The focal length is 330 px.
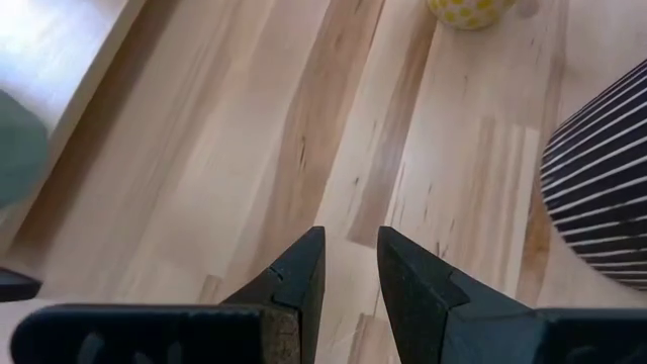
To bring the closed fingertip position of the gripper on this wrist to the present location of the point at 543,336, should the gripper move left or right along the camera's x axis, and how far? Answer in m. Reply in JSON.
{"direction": "right", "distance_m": 0.016}

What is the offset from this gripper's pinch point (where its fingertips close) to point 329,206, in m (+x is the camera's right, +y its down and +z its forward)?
(-0.008, -0.005, 0.111)

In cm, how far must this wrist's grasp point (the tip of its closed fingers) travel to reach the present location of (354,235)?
10.6

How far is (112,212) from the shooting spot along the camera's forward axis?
0.225 meters

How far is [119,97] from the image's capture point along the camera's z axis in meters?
0.250

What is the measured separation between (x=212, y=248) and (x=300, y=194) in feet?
0.223

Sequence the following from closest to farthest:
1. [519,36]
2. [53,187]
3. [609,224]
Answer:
[609,224] → [53,187] → [519,36]

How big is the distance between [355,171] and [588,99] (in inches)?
7.02

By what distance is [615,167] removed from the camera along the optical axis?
15.5 centimetres

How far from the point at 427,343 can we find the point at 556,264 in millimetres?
183

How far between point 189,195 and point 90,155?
8.4 centimetres

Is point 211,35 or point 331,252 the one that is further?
point 211,35

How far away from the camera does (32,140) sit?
182 mm

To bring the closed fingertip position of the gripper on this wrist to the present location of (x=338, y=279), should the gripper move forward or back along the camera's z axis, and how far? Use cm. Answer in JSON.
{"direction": "forward", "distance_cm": 9.8}

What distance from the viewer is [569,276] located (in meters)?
0.202

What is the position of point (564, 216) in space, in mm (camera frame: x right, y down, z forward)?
(146, 19, 199)

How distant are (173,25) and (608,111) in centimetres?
30.4

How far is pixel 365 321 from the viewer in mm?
200

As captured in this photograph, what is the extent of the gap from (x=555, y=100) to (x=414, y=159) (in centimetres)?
11.4

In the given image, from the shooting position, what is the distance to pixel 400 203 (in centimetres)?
21.9

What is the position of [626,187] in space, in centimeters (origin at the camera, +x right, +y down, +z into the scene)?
(14.1, 0.1, 15.2)

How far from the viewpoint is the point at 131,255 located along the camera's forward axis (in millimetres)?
216

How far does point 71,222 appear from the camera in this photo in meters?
0.224

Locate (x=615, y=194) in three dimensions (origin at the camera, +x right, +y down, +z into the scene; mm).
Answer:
(142, 5, 158)

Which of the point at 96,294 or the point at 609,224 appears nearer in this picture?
the point at 609,224

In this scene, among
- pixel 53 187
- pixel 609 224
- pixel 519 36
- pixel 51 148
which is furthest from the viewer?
pixel 519 36
